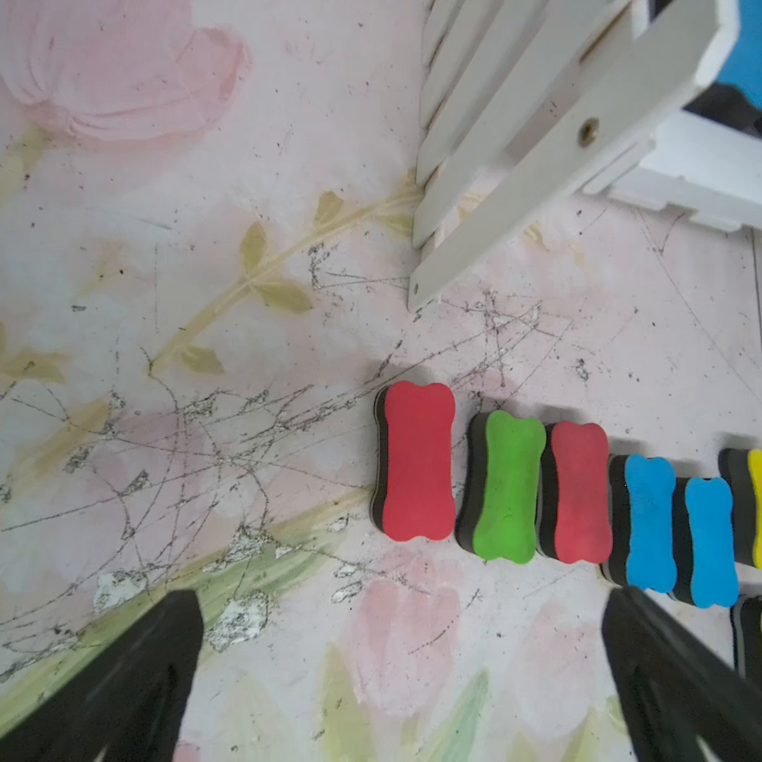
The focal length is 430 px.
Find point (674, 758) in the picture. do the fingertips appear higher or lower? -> higher
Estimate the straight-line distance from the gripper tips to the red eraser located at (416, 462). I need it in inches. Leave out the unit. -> 4.5
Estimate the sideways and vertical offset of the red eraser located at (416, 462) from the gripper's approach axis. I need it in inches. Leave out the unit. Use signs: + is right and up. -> 0.3, -1.7
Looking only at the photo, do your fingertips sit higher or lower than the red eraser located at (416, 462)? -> lower
